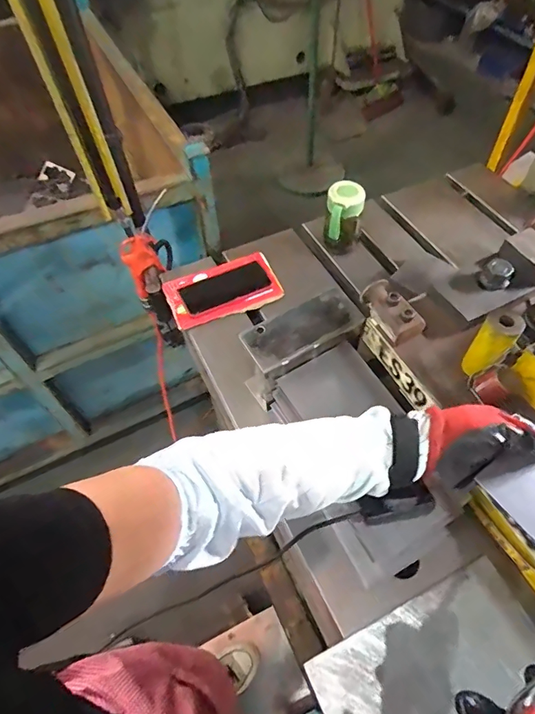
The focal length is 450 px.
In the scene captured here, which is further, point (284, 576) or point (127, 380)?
point (127, 380)

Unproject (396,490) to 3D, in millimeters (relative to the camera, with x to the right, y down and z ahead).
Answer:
(120, 122, 406)

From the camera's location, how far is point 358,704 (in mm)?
485

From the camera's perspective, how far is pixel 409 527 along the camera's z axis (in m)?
0.543

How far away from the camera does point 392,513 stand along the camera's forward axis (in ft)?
1.339

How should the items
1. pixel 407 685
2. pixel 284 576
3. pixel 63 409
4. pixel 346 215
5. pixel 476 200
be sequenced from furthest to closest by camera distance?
pixel 63 409 → pixel 284 576 → pixel 476 200 → pixel 346 215 → pixel 407 685

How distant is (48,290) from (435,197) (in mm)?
945

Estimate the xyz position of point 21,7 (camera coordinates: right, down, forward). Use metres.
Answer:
(-0.295, -0.422, 0.547)

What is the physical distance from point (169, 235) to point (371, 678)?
1.000 metres

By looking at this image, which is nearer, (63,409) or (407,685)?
(407,685)

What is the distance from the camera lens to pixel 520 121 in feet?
3.530

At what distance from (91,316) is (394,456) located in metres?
1.041

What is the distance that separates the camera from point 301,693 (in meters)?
1.144

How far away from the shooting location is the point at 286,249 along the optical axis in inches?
35.43

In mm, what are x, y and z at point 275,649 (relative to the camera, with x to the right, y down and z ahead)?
(24, 764, 1182)

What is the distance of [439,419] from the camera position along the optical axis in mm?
403

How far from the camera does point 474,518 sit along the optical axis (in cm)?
56.8

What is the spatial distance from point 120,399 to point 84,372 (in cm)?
24.2

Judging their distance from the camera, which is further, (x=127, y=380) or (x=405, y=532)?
(x=127, y=380)

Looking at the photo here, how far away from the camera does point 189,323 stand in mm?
782

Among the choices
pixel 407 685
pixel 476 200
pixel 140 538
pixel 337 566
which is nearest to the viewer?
pixel 140 538

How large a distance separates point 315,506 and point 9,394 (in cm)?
116.3

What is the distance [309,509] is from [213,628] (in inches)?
43.06
